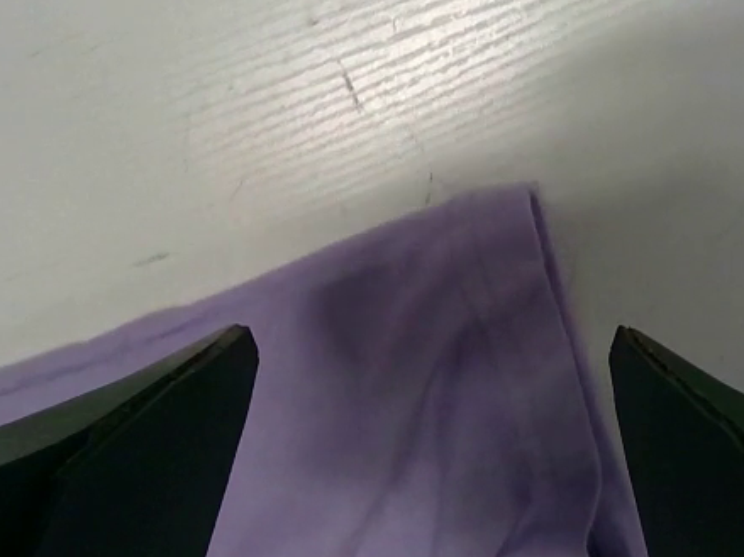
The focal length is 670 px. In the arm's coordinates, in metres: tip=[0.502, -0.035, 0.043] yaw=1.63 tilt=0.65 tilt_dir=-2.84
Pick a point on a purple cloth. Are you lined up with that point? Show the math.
Purple cloth: pixel (427, 493)
Where the gripper would land if it went straight down: (453, 309)
Gap right in the image ≈ -0.006 m
Gap up in the image ≈ -0.057 m
Image right, in the arm's axes = (cos(yaw), sin(yaw)) = (cos(1.63), sin(1.63)) = (-0.059, 0.998)
Image up, in the arm's axes = (-sin(yaw), cos(yaw)) = (-0.998, -0.059)
Move = gap right · image right + gap up · image up = -0.006 · (-0.059, 0.998) + (-0.057) · (-0.998, -0.059) = (0.057, -0.003) m
Target = tip + move = (0.502, -0.035) + (0.057, -0.003) = (0.559, -0.038) m
Distance to move = √(0.057² + (-0.003)²) = 0.057 m
Lined up (within 0.02 m)? 0.057 ≥ 0.02, so no
